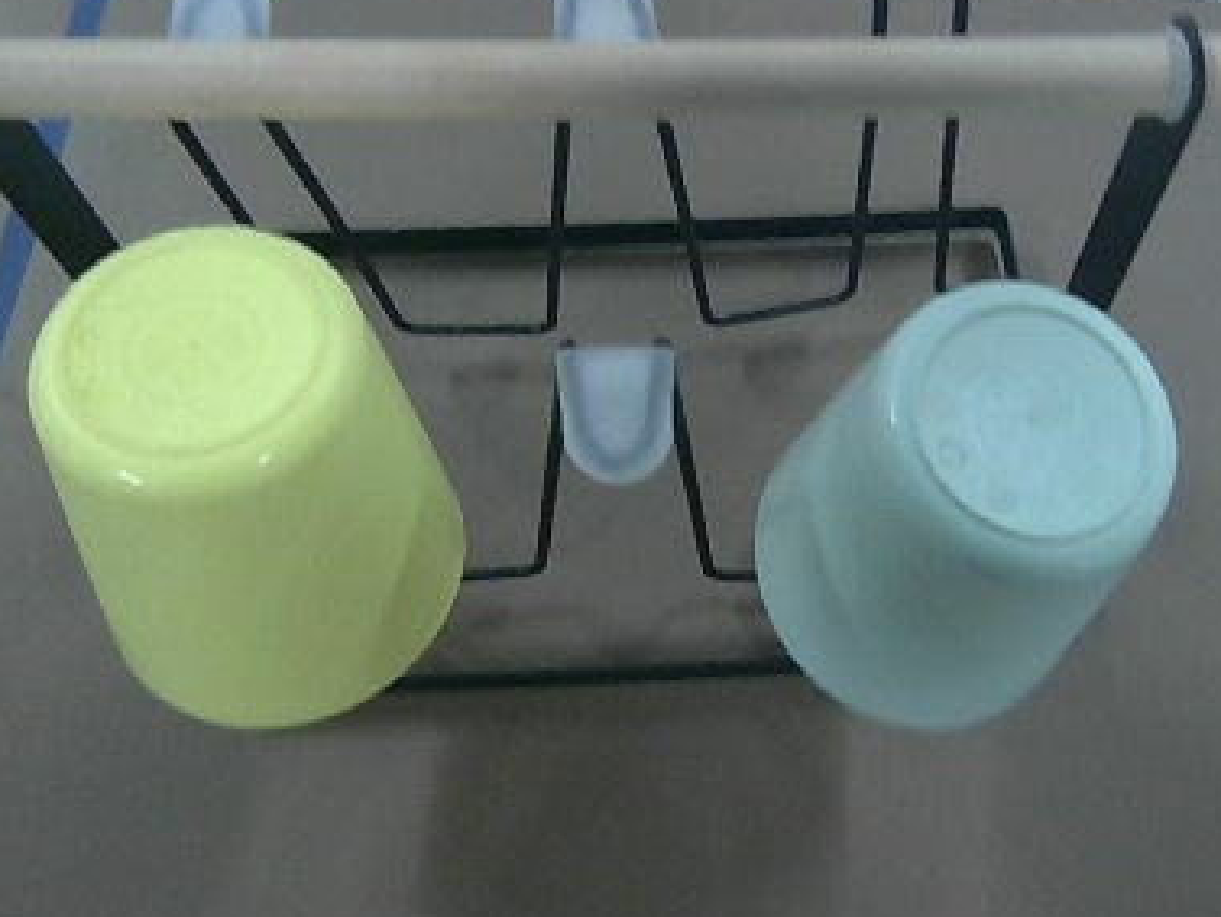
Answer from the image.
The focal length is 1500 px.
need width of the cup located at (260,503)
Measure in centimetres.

6.2 centimetres

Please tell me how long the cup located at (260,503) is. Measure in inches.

4.1 inches

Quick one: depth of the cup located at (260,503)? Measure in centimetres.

25.8 centimetres

